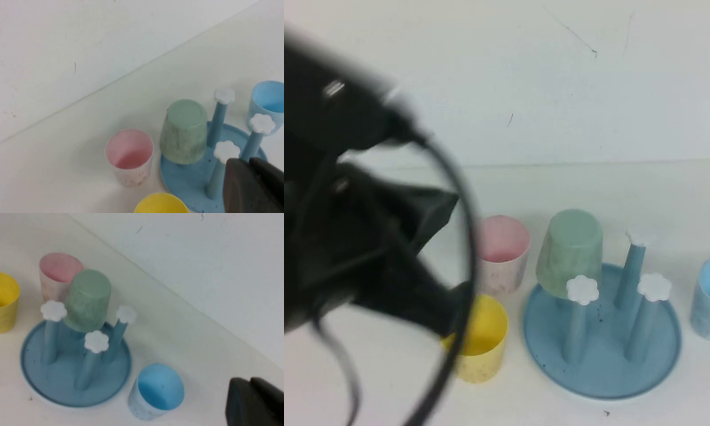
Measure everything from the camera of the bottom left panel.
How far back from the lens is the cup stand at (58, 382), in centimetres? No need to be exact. about 44 centimetres
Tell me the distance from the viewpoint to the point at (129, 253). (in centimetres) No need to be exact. about 68 centimetres
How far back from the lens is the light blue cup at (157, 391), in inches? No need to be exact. about 18 inches
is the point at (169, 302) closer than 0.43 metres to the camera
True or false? false
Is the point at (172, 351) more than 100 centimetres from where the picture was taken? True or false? false
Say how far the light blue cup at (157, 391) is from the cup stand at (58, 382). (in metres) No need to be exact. about 0.17 metres
